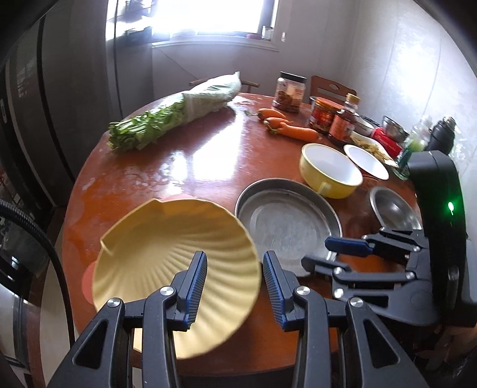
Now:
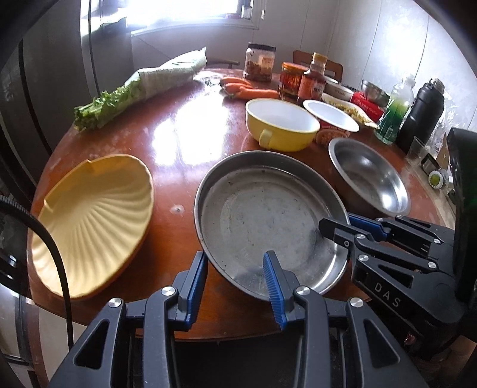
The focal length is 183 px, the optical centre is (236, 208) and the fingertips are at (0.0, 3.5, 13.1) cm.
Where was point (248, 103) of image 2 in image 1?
[304, 148]
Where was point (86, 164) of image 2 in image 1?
[153, 203]
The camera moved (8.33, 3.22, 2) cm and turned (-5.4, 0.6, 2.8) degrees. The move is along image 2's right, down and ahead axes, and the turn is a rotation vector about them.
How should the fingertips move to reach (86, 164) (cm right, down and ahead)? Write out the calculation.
Same point in image 1: (153, 203)
Lens distortion: too large to triangulate
Estimated depth ≈ 14.8 cm
Right of the camera ≈ -16.8 cm
Down from the camera ≈ -4.9 cm
From the fingertips = (right, down, depth) − fingertips = (-16.8, -4.9, 14.8) − (0.0, 3.5, 13.1) = (-16.8, -8.4, 1.7) cm
Between the fingers? no
